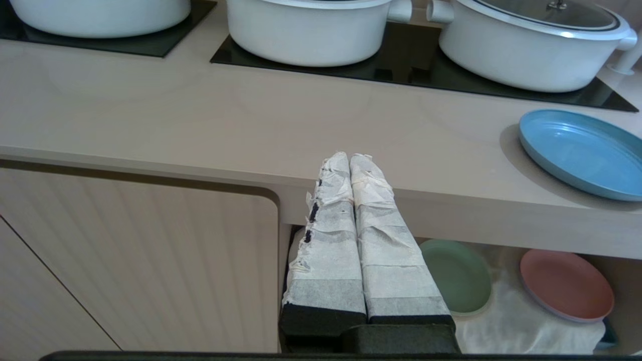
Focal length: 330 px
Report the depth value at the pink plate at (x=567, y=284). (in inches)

31.3 inches.

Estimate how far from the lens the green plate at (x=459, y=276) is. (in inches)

31.3 inches.

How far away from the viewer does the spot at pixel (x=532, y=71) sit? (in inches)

23.0 inches.

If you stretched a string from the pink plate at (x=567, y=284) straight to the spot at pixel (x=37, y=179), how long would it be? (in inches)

42.0 inches.

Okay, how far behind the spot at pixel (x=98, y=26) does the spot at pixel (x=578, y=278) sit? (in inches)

8.5 inches.

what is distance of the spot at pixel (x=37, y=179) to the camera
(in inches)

16.5 inches.

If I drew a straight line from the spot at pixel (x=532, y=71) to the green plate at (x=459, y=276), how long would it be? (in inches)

18.8 inches.

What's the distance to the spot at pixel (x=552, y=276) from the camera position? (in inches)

31.8 inches.

